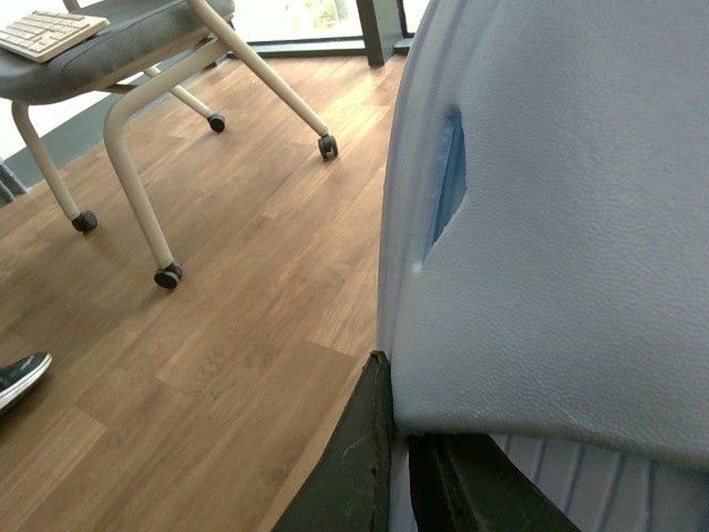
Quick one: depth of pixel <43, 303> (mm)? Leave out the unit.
1010
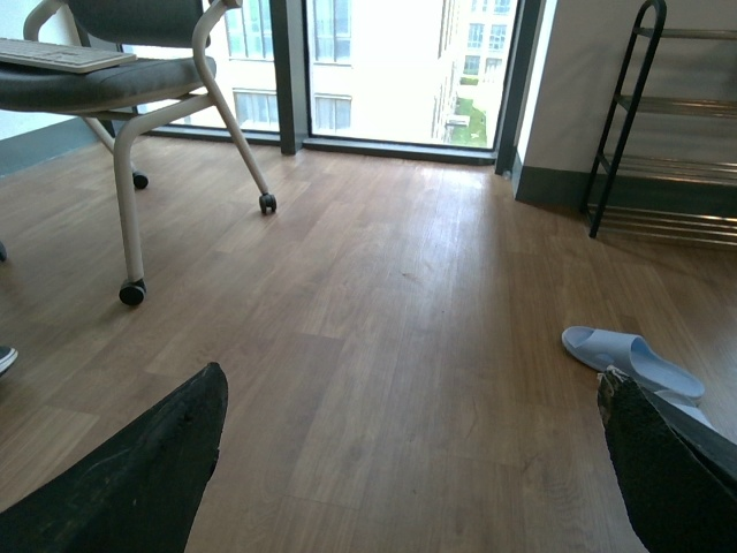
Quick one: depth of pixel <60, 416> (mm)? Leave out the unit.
712
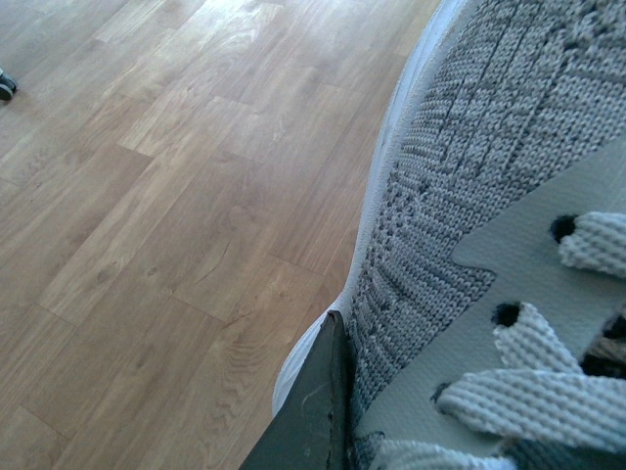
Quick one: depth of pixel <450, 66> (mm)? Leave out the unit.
80
